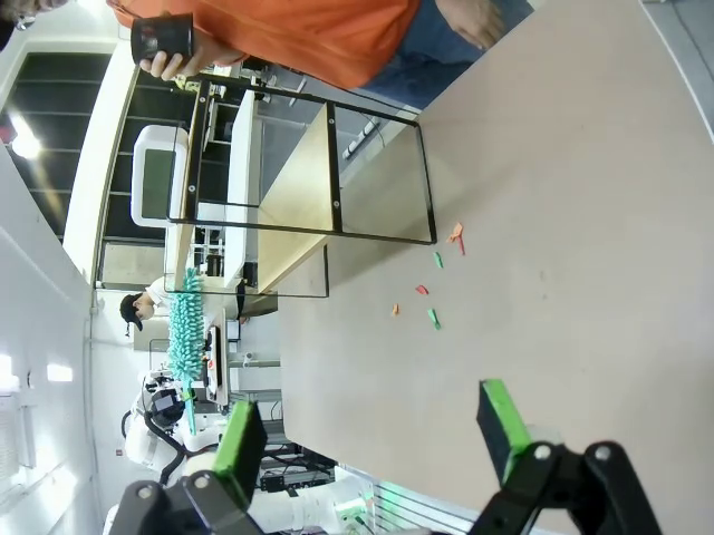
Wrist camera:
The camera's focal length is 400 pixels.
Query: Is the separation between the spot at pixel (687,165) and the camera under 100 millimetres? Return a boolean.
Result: False
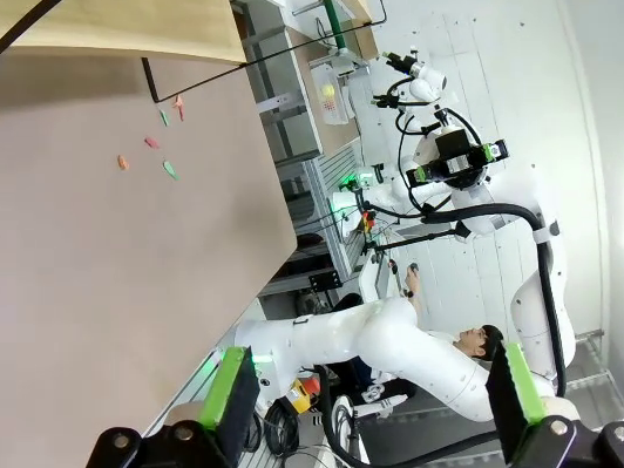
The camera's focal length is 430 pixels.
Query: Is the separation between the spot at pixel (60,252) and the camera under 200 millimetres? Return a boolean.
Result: False
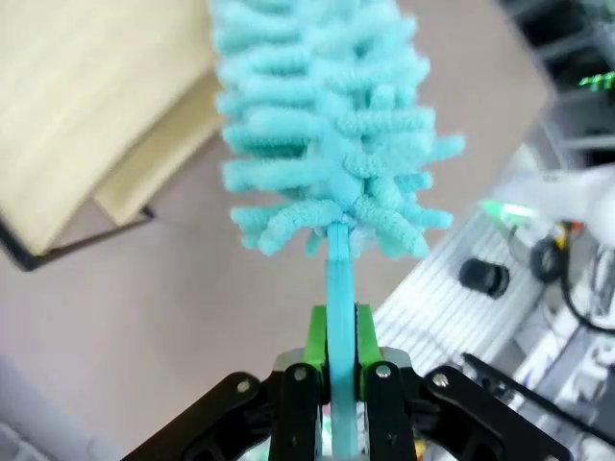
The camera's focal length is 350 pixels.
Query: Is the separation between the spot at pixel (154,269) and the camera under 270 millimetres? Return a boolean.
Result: False
